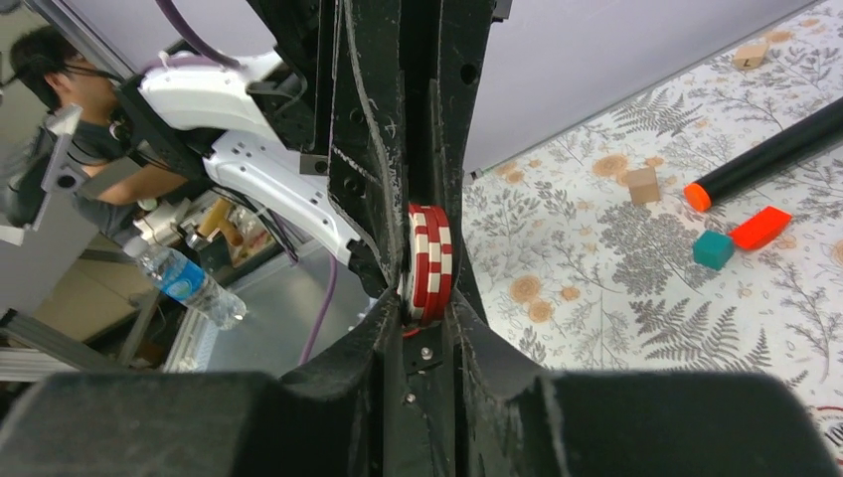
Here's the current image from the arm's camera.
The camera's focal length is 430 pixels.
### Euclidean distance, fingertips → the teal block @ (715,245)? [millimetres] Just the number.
383

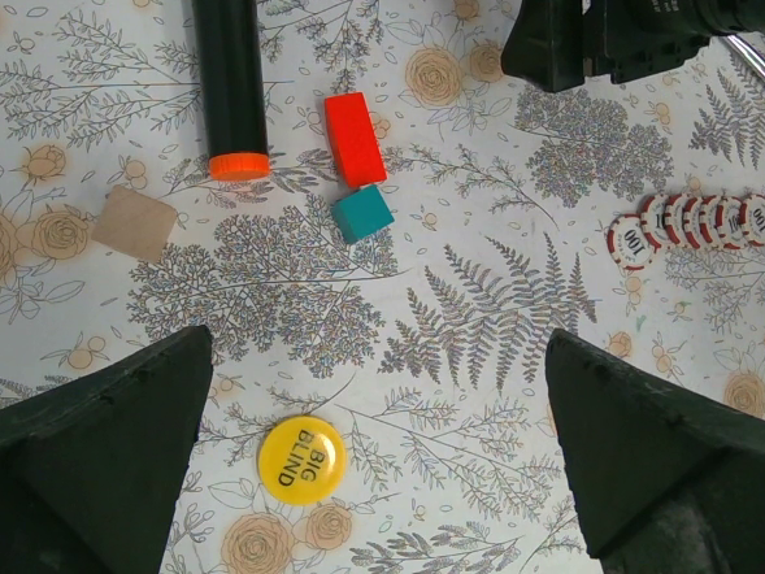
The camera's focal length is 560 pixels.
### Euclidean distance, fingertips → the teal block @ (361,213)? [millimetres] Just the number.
175

